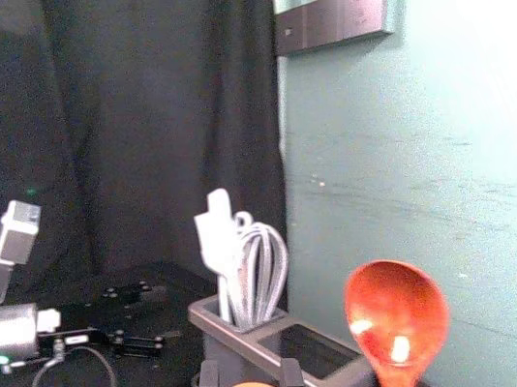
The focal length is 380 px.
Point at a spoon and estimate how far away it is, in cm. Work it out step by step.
Location: (395, 307)
Endpoints: (365, 355), (449, 318)
Span in pixels = √((449 - 365)² + (355 - 318)²) = 92 px
Real span ≈ 5.6 cm
Distance = focal length · real span / span in pixels = 380 · 5.6 / 92 = 23.1 cm
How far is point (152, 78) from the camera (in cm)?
81.5
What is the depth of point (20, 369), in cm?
51.7
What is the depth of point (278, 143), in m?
0.94
